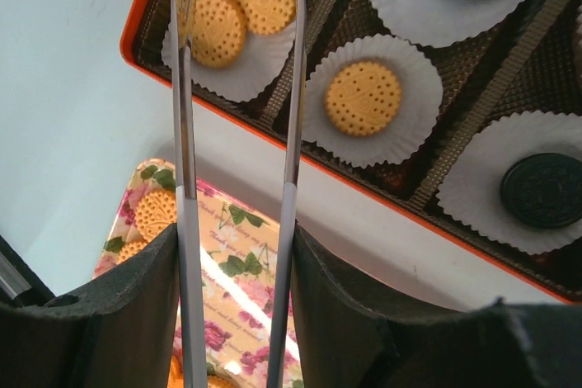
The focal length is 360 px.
Question: If you cropped inward from the left edge of this photo, which would be cut off first, the dark cookie at (543, 183) or the golden cookie at (363, 92)?
a. the golden cookie
b. the dark cookie
Answer: a. the golden cookie

Question: If you number the objects in this photo along a horizontal line so that the dark cookie at (543, 183) gets a smaller number than the golden cookie at (363, 92), do you start counting from the left or right?
a. left
b. right
Answer: b. right

